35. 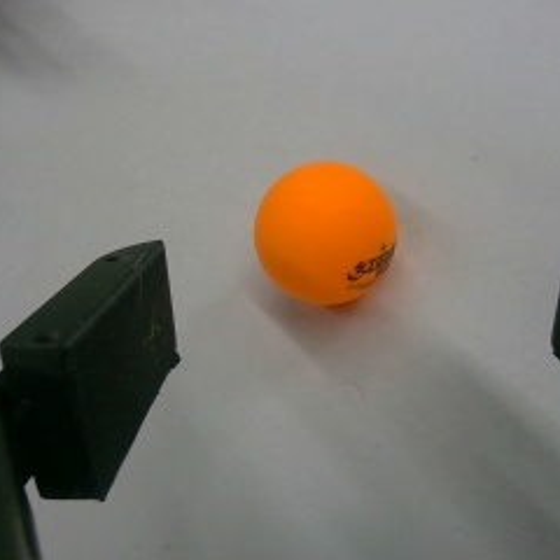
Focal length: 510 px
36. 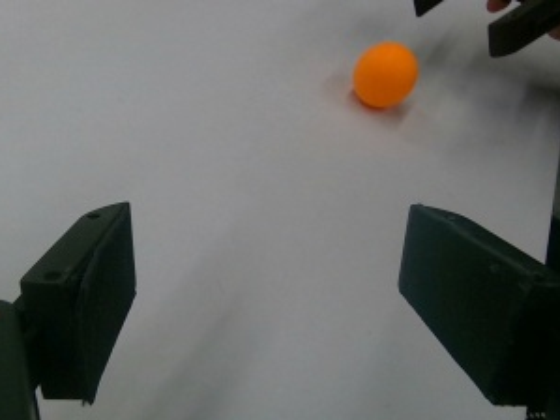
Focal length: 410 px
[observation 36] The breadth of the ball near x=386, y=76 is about thirty-nine millimetres.
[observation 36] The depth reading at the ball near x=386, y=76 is two hundred fifty-three millimetres.
